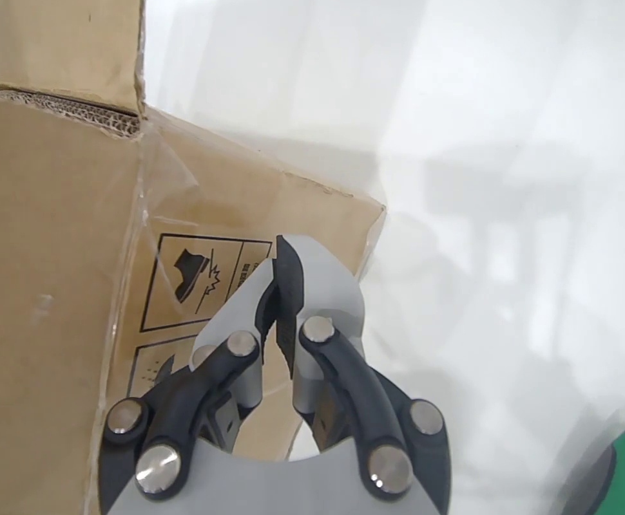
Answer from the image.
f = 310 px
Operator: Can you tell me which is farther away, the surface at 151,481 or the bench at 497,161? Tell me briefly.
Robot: Looks like the bench at 497,161.
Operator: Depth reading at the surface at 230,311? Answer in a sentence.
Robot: It's roughly 96 millimeters from the lens.
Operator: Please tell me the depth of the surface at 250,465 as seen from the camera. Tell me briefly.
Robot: Close to 60 millimeters.
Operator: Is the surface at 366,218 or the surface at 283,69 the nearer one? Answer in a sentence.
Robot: The surface at 366,218 is in front.
